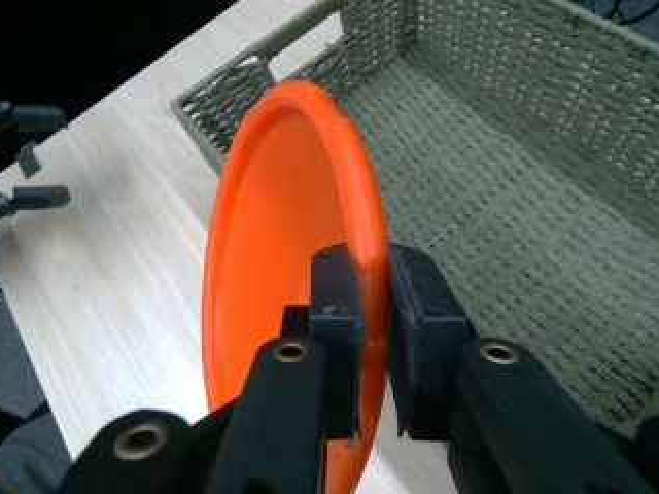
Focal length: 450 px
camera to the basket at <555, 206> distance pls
Close to 37.7 cm.
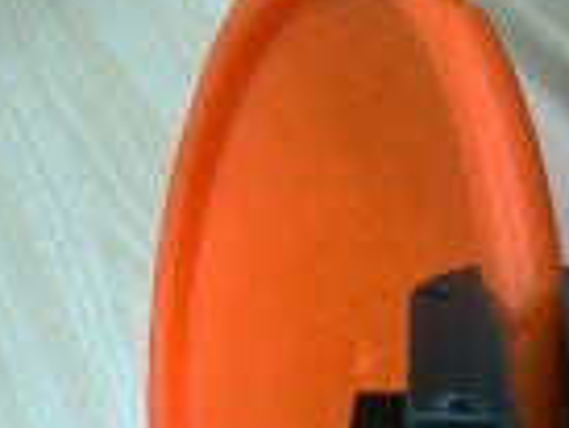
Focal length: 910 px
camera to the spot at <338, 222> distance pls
Close to 20.5 cm.
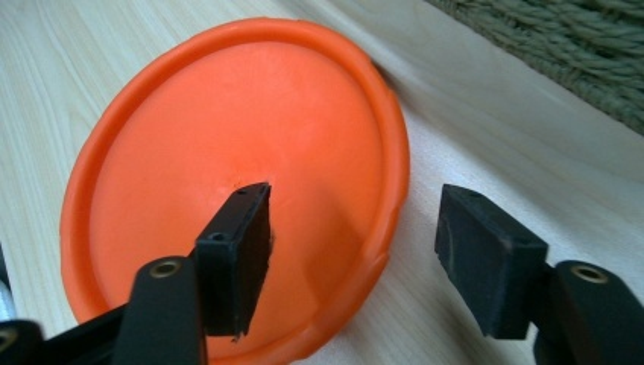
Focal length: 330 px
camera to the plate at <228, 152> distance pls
Close to 14.9 cm.
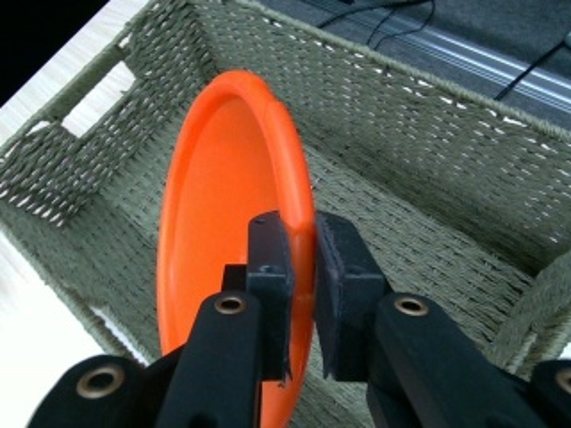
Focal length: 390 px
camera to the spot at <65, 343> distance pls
Close to 35.3 cm.
